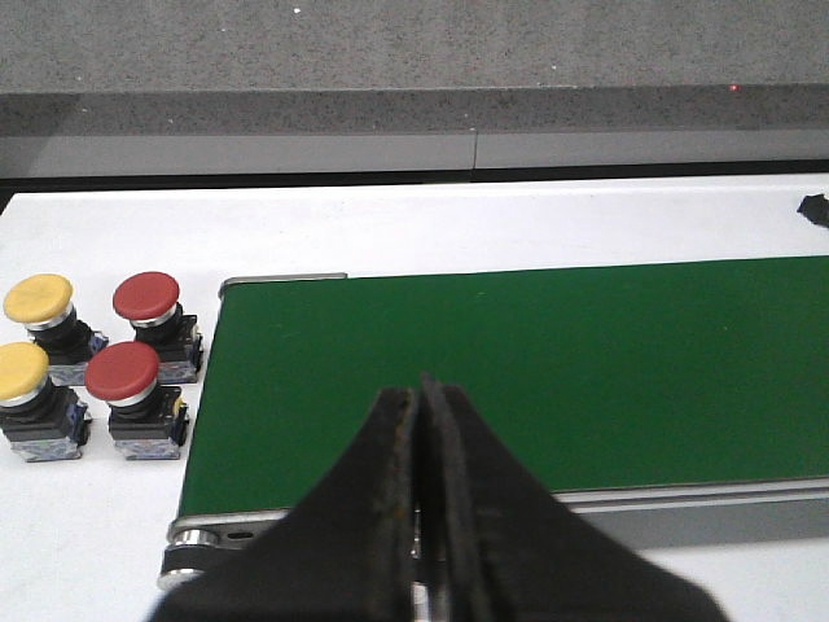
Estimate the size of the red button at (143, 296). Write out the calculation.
Real size ≈ 3.6 cm
Endpoints: (114, 296), (178, 296)
Size in pixels = 178 - 114 = 64 px
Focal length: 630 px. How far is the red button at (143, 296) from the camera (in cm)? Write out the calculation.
Distance = focal length · real size / size in pixels = 630 · 3.6 / 64 = 35.4 cm
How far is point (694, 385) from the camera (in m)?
0.341
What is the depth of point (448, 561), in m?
0.078
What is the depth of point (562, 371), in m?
0.348
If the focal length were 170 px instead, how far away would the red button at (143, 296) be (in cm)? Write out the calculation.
Distance = focal length · real size / size in pixels = 170 · 3.6 / 64 = 9.6 cm
